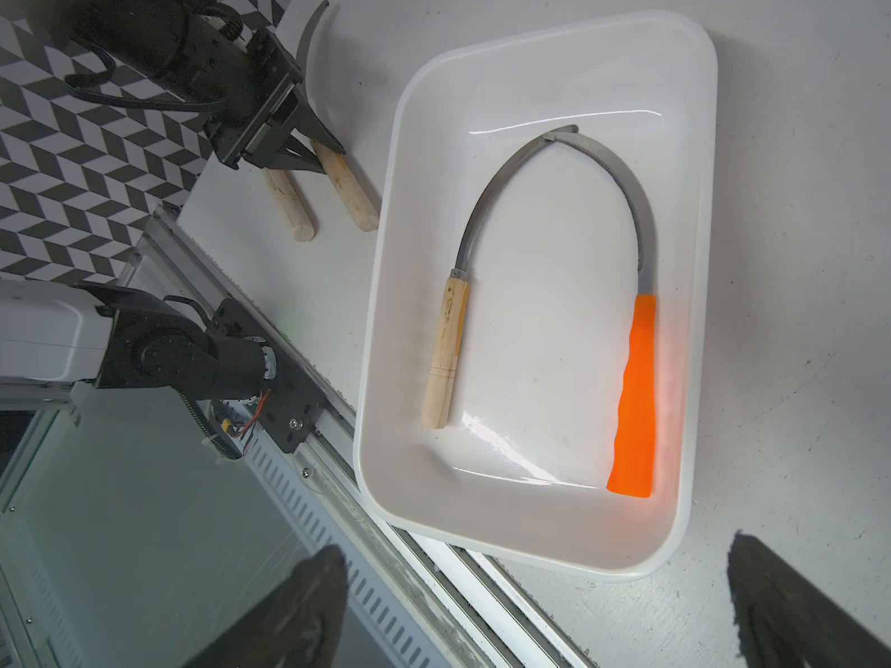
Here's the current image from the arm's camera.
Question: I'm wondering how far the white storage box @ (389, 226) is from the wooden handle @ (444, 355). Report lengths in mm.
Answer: 110 millimetres.

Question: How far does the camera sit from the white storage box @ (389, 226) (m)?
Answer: 0.307 metres.

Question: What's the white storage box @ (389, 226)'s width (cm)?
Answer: 23.8 centimetres.

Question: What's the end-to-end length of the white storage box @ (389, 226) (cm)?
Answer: 34.6 centimetres.

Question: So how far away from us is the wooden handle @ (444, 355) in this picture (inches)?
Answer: 12.9 inches.

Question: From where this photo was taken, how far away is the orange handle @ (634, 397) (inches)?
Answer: 11.3 inches.

